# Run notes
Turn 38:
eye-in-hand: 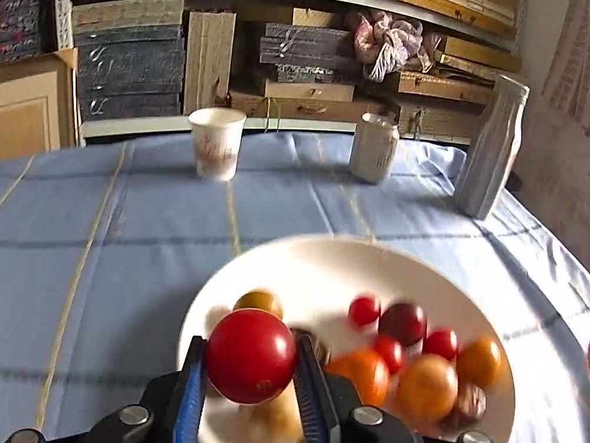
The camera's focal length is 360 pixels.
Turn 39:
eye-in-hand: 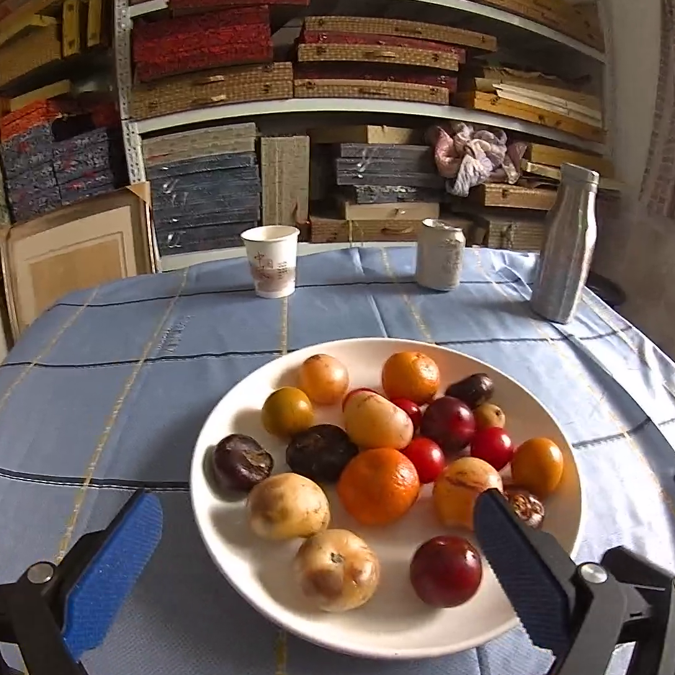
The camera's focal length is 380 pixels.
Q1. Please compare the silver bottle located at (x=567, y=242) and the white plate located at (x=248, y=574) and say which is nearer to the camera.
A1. the white plate

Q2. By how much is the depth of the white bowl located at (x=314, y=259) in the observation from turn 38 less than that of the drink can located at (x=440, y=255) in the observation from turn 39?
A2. 13.8cm

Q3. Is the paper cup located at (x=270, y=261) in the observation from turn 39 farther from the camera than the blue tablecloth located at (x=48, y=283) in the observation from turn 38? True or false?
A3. true

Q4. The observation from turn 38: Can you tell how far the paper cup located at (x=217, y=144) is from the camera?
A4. approximately 44.1cm

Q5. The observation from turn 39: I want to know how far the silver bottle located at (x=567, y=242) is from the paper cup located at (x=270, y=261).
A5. approximately 38.0cm

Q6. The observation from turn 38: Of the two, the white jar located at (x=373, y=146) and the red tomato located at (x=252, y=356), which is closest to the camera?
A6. the red tomato

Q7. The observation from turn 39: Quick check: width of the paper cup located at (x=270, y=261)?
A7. approximately 6.3cm

